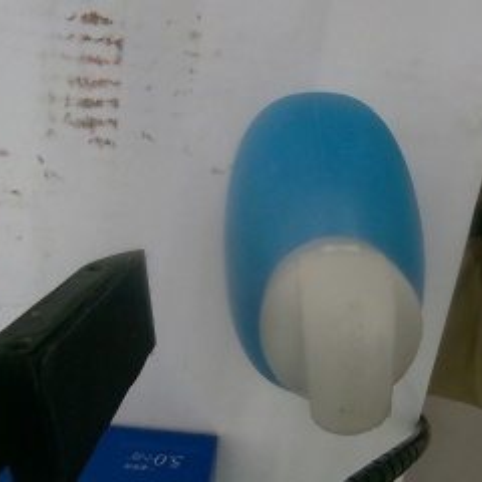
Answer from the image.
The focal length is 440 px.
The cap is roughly 0.033 metres across.
